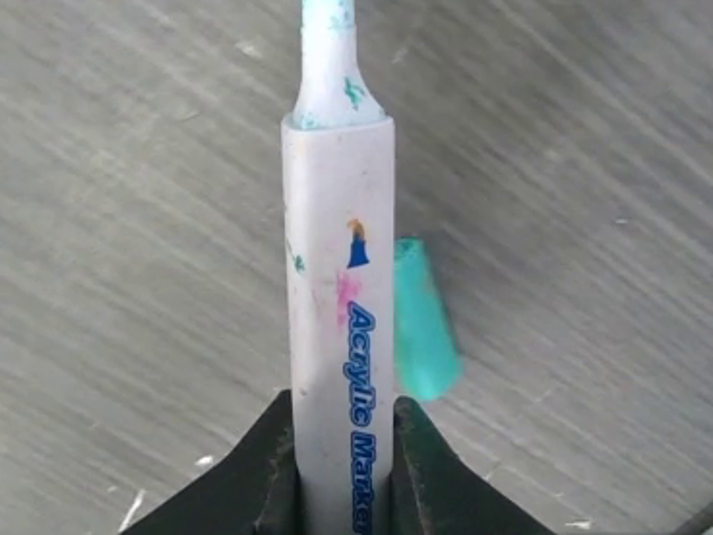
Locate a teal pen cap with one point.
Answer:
[425,320]

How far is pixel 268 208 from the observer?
16.1 centimetres

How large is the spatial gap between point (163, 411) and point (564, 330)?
87mm

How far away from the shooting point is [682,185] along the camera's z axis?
0.507 ft

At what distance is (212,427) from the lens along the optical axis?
182 millimetres

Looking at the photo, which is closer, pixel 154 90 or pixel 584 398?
pixel 154 90

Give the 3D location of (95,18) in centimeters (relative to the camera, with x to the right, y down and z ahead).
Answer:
(-4.5, -4.3, 14.7)

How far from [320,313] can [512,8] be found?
0.076 m

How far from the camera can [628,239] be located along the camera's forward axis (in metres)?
0.160

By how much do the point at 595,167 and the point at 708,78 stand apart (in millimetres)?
24

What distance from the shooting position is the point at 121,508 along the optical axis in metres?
0.193

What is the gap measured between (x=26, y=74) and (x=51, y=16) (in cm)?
1.2

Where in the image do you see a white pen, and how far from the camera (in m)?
[338,280], 0.093 m

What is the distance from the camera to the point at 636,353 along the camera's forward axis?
0.557ft

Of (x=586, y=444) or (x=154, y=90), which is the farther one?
(x=586, y=444)

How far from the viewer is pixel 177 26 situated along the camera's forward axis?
14.7 centimetres

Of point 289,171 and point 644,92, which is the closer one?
point 289,171

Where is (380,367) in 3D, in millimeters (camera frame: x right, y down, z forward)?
(3, 12, 98)

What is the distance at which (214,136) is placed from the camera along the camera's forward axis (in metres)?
0.155
